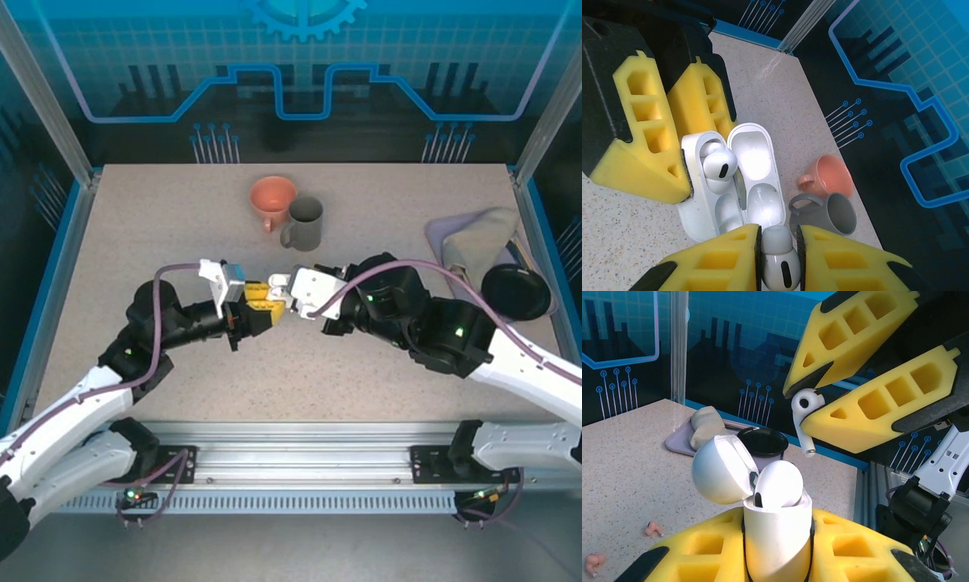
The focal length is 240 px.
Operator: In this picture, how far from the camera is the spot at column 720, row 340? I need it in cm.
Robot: approximately 77.0cm
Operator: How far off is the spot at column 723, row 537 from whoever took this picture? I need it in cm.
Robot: approximately 7.1cm
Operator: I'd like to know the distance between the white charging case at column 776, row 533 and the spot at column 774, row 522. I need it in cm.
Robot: approximately 0.4cm
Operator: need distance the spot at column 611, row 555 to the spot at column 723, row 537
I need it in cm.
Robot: approximately 38.2cm
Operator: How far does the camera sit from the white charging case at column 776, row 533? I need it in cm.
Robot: approximately 6.9cm
